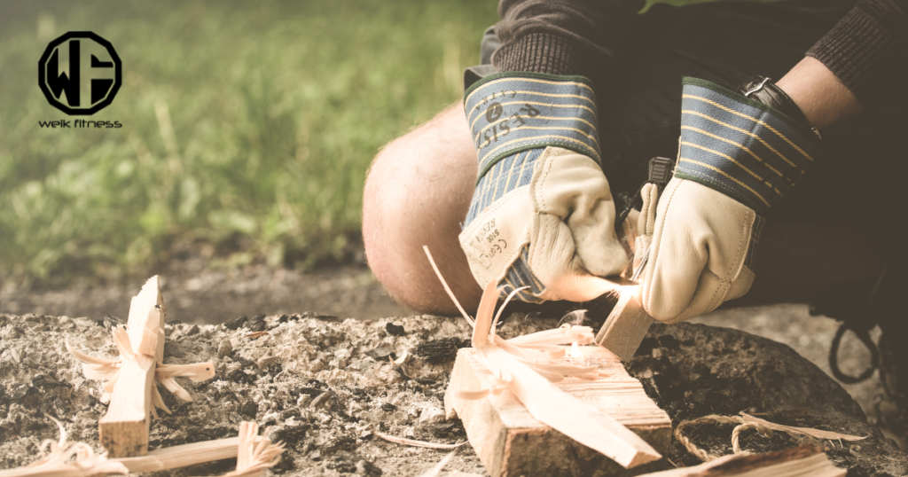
What's the actual width across the blue and yellow striped cuff @ column 740, row 145?
=> approx. 101 millimetres
Range to the wood shaving @ column 418, row 442?
=> approx. 584 millimetres
What is the distance between the camera and the blue and yellow striped cuff @ column 740, row 145?
=> approx. 585 millimetres
Ignore everything else; how wide is the wood shaving @ column 418, row 442?
=> approx. 4 millimetres
how far away is the piece of firewood @ column 136, row 377 from the camera in this shot
=> approx. 554 millimetres
Longest side of the wood shaving @ column 418, row 442 — how long?
=> approx. 68 millimetres
